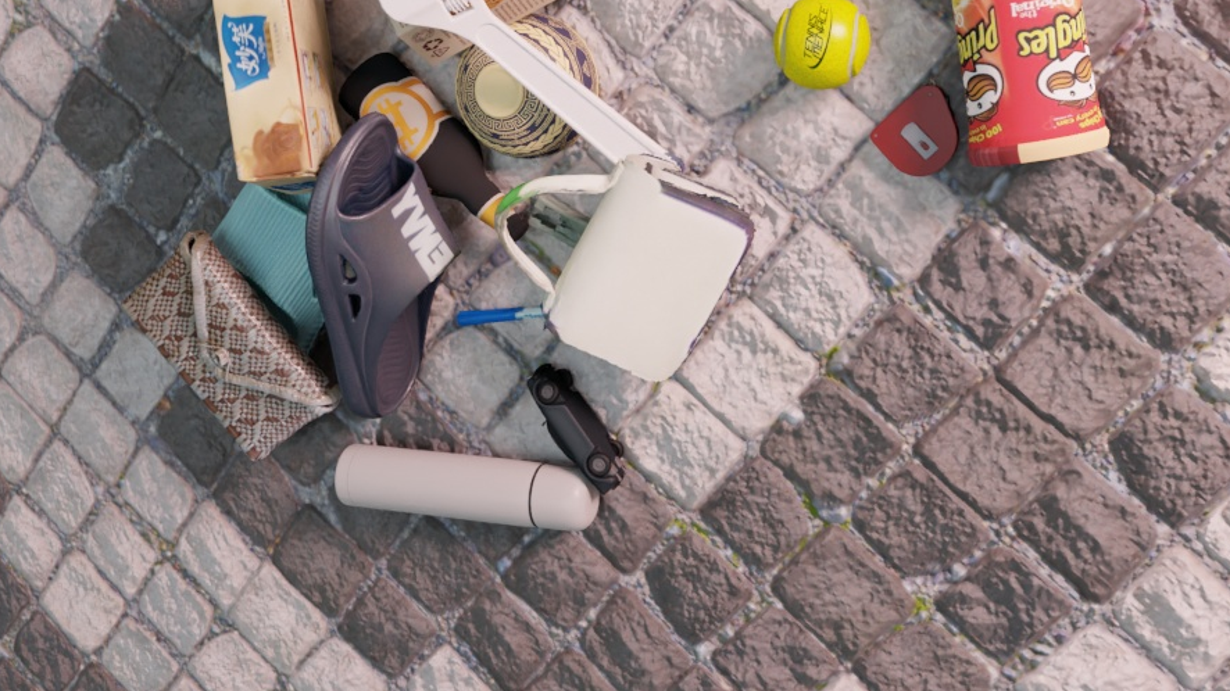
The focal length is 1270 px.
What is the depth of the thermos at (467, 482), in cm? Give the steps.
Opposite edges: (334, 474), (599, 502)
Real size across the line of sight ≈ 22.0 cm
Apparent size = √((599 - 334)² + (502 - 474)²) = 266 px
Depth = focal length · real size / apparent size = 1270 · 22.0 / 266 = 105.0 cm
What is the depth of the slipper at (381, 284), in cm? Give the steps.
Opposite edges: (348, 127), (412, 384)
Real size across the line of sight ≈ 20.4 cm
Apparent size = √((412 - 348)² + (384 - 127)²) = 265 px
Depth = focal length · real size / apparent size = 1270 · 20.4 / 265 = 97.8 cm
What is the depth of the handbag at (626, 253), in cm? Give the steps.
Opposite edges: (505, 195), (713, 313)
Real size across the line of sight ≈ 17.4 cm
Apparent size = √((713 - 505)² + (313 - 195)²) = 239 px
Depth = focal length · real size / apparent size = 1270 · 17.4 / 239 = 92.5 cm
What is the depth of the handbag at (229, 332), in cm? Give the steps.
Opposite edges: (161, 265), (300, 429)
Real size across the line of sight ≈ 18.0 cm
Apparent size = √((300 - 161)² + (429 - 265)²) = 215 px
Depth = focal length · real size / apparent size = 1270 · 18.0 / 215 = 106.3 cm
